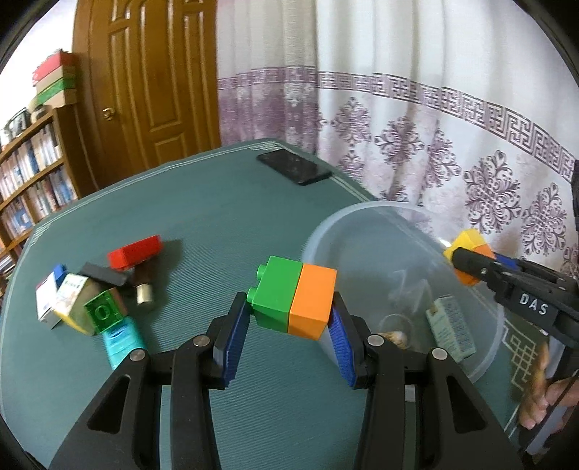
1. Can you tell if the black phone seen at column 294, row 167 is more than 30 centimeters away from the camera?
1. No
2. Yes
2
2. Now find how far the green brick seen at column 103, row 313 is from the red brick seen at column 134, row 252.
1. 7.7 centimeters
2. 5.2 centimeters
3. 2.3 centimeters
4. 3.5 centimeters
1
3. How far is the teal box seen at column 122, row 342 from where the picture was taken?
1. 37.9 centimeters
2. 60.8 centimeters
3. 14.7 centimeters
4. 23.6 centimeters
3
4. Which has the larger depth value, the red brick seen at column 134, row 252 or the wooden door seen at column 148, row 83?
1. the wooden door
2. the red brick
1
